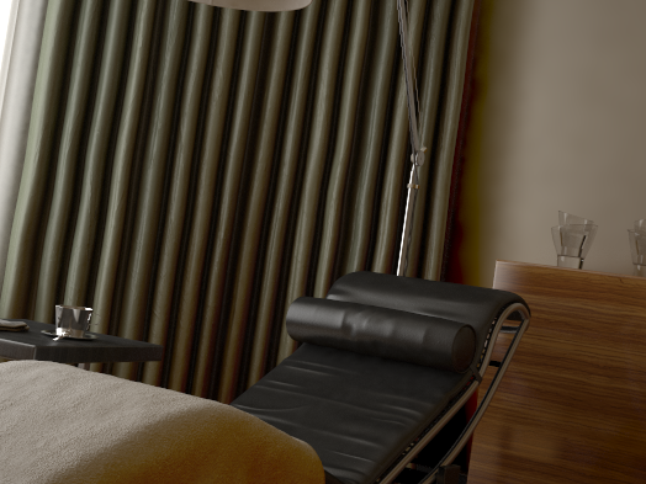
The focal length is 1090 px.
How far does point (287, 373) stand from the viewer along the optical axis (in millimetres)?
3039

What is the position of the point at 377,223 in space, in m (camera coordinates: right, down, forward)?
(0.20, -0.07, 3.98)

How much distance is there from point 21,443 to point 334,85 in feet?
7.56

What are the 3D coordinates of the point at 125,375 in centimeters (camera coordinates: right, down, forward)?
(-67, 45, 380)

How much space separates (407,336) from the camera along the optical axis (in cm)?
286

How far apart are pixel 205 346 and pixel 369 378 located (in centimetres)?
111

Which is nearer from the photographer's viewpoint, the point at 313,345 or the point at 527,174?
the point at 313,345

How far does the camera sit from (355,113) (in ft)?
13.0

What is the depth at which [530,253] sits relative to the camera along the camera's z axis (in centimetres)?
400

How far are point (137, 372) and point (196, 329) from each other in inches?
10.1

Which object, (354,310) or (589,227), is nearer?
(354,310)

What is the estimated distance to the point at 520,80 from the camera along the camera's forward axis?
409 centimetres

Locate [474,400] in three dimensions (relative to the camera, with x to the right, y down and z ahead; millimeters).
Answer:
(568, 596, 4082)

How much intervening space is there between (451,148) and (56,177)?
4.63ft

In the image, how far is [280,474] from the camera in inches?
87.2

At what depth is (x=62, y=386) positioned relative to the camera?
219cm

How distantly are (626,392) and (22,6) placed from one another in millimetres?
2388

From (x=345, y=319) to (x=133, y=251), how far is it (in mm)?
1122

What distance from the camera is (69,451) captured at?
1.89 m

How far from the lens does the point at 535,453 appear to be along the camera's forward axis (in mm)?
3435

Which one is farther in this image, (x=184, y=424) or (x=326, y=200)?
(x=326, y=200)

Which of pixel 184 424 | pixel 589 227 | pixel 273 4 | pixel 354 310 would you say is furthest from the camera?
pixel 589 227

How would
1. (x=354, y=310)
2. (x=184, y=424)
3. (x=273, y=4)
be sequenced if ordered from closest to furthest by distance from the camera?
(x=184, y=424) → (x=273, y=4) → (x=354, y=310)
